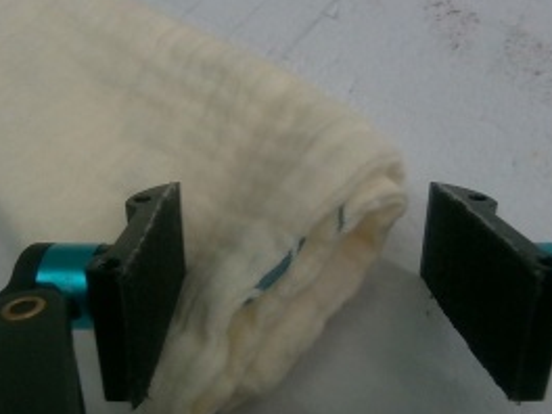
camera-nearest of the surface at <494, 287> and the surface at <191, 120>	the surface at <494, 287>
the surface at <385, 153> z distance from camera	8.1 cm
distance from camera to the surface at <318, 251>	8.1 cm
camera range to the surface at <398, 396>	9.6 cm
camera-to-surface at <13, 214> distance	9.4 cm
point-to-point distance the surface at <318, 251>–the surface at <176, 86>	5.0 cm
